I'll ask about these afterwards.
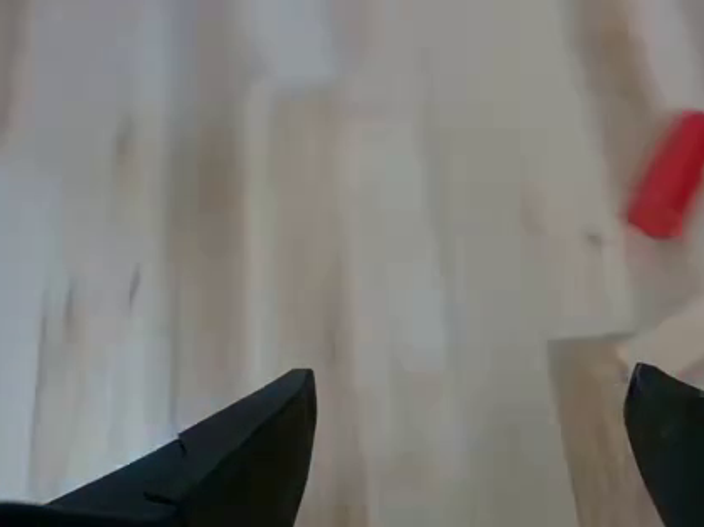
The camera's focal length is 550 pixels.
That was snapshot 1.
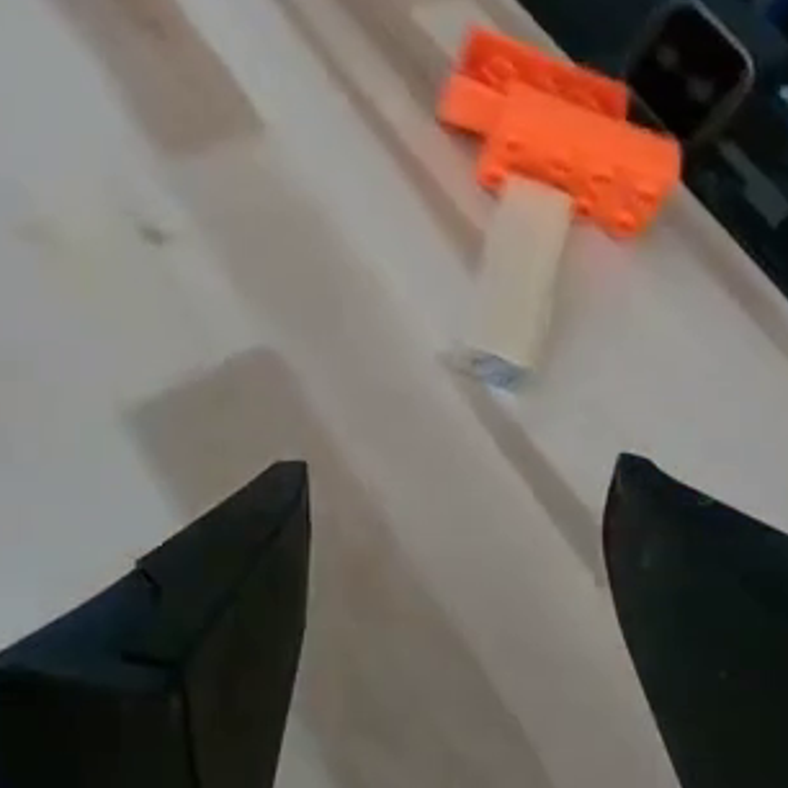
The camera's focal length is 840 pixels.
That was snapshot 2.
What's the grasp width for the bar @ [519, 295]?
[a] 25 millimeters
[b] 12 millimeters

a

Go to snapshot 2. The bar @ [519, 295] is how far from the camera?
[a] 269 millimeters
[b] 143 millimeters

a

